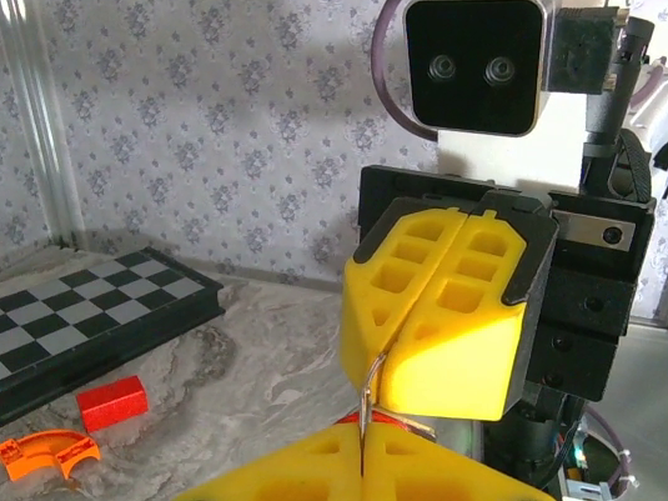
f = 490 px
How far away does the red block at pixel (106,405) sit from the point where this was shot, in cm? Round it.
48 cm.
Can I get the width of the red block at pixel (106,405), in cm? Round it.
4 cm.
